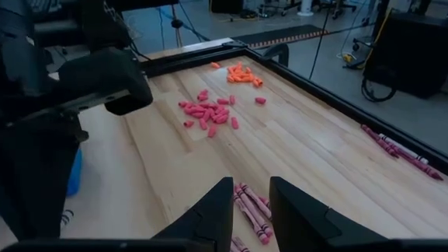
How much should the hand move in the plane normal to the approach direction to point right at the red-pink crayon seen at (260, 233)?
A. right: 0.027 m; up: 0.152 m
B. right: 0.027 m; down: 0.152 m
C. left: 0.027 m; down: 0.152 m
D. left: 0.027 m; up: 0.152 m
B
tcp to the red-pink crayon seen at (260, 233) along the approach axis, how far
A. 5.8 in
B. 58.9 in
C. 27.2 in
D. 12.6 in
A
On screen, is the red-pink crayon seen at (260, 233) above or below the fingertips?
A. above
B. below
B
